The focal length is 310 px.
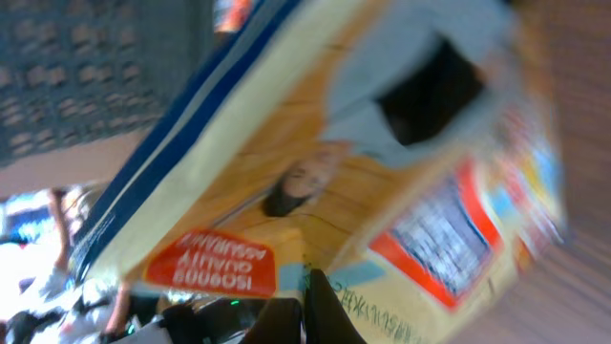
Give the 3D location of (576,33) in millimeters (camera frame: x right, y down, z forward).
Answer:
(146, -73, 164)

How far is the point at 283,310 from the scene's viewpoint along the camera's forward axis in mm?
67

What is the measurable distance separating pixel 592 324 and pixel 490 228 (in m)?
0.12

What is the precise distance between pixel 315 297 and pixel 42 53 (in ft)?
1.25

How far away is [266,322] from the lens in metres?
0.06

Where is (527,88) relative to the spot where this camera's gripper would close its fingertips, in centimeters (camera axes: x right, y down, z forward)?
(9.4, -6.9, 3.3)

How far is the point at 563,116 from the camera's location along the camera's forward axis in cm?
17.6

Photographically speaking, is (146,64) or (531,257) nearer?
(531,257)

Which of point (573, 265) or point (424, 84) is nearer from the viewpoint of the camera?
point (424, 84)

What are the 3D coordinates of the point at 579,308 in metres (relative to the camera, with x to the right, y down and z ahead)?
(0.173, 0.086, 0.193)

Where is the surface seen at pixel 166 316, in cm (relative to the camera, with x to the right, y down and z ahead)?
(-19.1, 20.4, 43.3)

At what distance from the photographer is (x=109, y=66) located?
0.35 metres

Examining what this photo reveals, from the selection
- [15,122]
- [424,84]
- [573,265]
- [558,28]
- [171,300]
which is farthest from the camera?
[171,300]

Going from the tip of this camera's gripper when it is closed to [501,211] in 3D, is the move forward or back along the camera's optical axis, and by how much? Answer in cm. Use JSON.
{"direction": "forward", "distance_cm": 4.9}

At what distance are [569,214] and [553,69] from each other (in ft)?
0.28

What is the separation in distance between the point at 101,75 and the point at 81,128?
0.07 metres

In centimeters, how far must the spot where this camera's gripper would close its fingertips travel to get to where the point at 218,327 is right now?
45.1

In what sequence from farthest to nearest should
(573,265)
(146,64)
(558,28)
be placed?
(146,64) → (573,265) → (558,28)

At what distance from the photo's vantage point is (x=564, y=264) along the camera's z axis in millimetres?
193

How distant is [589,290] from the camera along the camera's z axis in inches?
7.36

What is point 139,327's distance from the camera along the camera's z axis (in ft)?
1.36

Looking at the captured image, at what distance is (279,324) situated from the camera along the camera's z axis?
6.1 centimetres

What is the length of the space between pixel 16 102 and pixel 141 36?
0.14 meters

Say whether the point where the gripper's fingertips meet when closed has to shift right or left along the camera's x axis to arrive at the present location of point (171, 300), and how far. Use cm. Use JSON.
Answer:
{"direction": "left", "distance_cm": 20.0}

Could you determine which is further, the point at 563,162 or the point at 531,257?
the point at 531,257

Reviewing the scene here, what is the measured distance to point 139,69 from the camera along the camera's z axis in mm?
382

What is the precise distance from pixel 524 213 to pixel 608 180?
2.89 inches
